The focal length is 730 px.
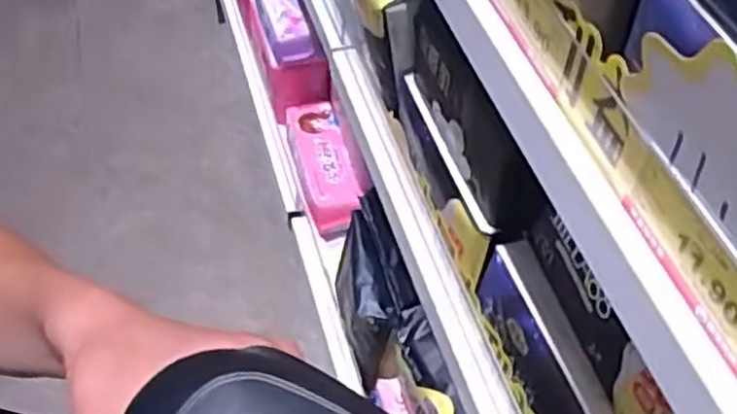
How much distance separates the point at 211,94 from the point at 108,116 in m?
0.19

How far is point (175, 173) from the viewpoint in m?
1.27

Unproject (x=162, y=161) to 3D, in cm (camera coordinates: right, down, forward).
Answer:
(-36.0, -7.9, 128.7)

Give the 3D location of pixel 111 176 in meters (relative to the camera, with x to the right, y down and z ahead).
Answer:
(-0.455, -0.054, 1.300)

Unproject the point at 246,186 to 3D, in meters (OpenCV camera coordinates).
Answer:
(-0.205, -0.035, 1.236)

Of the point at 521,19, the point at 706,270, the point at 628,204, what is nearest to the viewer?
the point at 706,270

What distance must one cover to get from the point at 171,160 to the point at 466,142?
87.1 cm

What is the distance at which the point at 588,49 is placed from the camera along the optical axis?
32.4 cm

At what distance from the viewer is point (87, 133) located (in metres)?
1.34

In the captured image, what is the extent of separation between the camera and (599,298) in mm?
426

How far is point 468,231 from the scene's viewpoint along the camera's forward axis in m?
0.53

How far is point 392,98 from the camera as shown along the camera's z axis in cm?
65.1

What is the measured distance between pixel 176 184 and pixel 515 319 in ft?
2.96

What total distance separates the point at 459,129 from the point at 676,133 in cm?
26.5

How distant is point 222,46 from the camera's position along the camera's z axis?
150.9 centimetres

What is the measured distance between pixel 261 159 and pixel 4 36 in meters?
0.65

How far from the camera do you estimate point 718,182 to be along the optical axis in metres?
0.26

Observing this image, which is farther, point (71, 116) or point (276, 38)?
point (71, 116)

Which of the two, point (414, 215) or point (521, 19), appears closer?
point (521, 19)

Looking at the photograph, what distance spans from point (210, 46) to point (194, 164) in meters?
0.35

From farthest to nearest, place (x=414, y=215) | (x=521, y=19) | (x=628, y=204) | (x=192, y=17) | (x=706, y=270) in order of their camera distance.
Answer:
(x=192, y=17) → (x=414, y=215) → (x=521, y=19) → (x=628, y=204) → (x=706, y=270)

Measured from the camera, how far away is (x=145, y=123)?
1334mm
